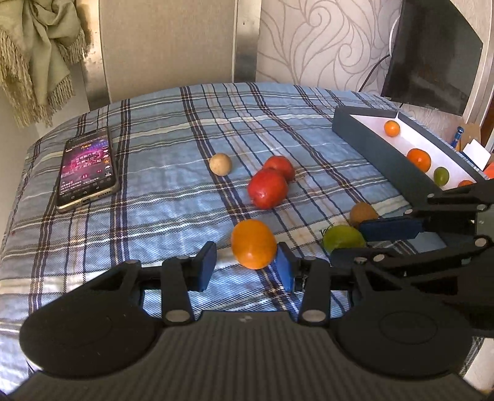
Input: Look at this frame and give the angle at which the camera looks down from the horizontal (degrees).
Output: ~45 degrees.
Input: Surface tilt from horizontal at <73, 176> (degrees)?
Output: ~1 degree.
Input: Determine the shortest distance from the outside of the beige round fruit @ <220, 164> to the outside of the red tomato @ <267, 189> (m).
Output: ~0.04 metres.
